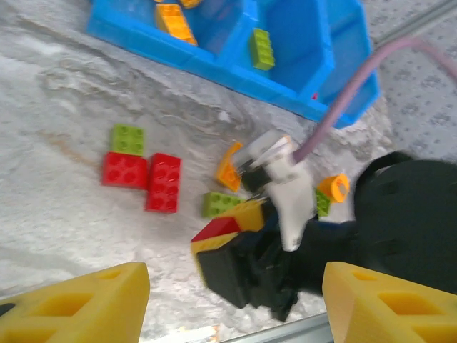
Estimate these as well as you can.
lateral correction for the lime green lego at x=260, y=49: 1.6 inches to the right
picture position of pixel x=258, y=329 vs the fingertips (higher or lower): lower
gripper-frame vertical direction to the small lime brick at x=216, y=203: down
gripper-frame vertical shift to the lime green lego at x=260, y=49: 2.2 inches up
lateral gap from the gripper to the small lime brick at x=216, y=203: 0.9 inches to the left
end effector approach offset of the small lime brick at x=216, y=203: 8.9 inches
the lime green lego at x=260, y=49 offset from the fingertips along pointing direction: 17.0 inches
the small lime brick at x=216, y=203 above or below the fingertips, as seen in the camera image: above
